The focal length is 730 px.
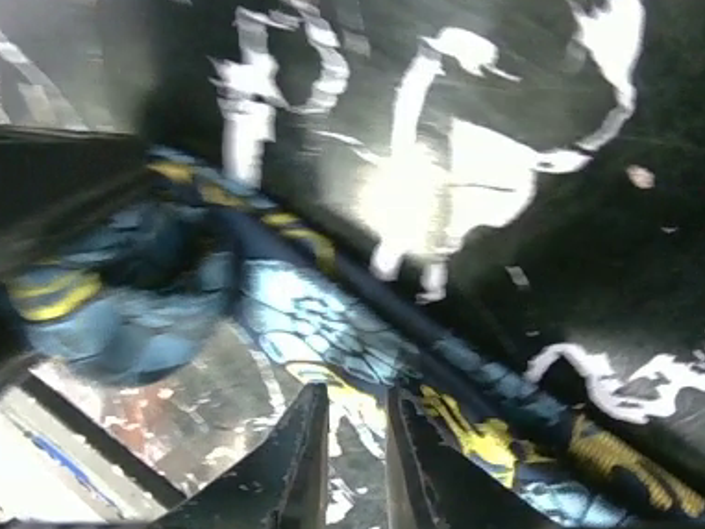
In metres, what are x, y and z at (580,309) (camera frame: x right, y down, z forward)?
(0.036, 0.007, 0.115)

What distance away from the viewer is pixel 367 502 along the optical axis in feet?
0.687

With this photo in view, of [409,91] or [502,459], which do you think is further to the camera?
[502,459]

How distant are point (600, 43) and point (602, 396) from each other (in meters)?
0.062

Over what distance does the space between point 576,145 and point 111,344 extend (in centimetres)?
9.9

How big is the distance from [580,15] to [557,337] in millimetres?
55

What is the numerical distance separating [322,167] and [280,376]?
7.9 cm

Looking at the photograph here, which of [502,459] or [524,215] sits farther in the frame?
[502,459]

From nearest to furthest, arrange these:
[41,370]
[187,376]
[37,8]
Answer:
[37,8] → [187,376] → [41,370]

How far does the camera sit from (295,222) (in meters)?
0.146

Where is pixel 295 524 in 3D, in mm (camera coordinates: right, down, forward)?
(-6, 29, 79)

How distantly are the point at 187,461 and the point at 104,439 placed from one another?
0.269ft

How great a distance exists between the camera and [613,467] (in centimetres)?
12.5

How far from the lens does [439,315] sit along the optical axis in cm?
13.7

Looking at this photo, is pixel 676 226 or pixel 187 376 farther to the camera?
pixel 187 376

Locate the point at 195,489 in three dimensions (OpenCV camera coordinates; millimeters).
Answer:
(-68, 98, 310)

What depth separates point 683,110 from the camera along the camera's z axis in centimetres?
8.6

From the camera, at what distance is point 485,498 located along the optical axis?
0.086 metres

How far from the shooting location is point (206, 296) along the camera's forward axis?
14.6 centimetres

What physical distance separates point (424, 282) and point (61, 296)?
68 millimetres

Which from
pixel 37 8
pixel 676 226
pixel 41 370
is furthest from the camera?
pixel 41 370

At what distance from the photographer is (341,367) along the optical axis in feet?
0.503

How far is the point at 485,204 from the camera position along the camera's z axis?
11.4cm
